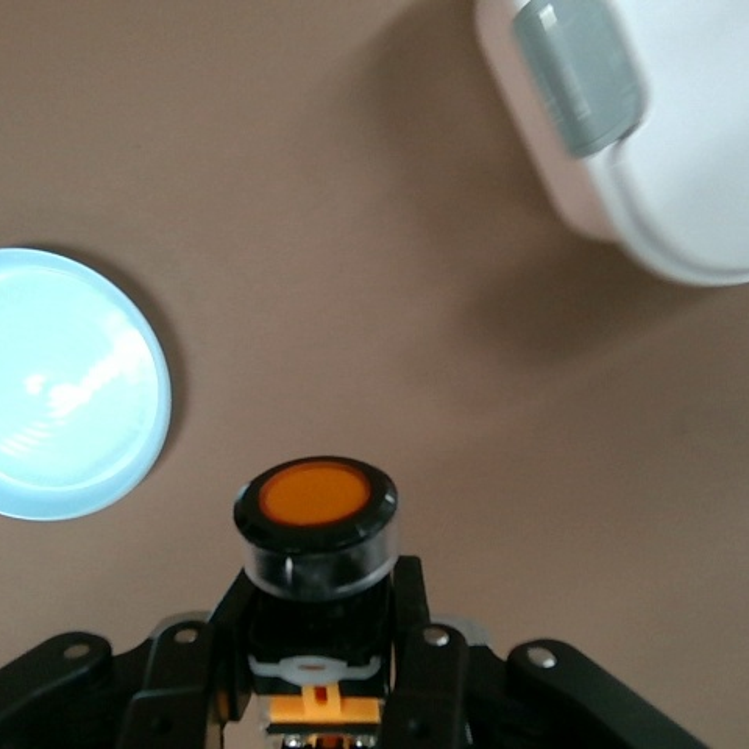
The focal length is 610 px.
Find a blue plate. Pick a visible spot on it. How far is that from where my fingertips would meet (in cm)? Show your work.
Where the fingertips would meet: pixel (330, 610), depth ≈ 16.4 cm
Blue plate: pixel (28, 378), depth ≈ 40.8 cm
Forward = object depth - fingertip depth = 40.8 - 16.4 = 24.4 cm
Right of the fingertips ≈ -22.0 cm
Down from the fingertips ≈ -6.4 cm
Distance = √(forward² + right² + down²) = √(24.4² + (-22.0)² + (-6.4)²) = 33.5 cm
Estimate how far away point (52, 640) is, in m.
0.113
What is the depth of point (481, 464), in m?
0.439
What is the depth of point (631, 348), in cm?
42.6
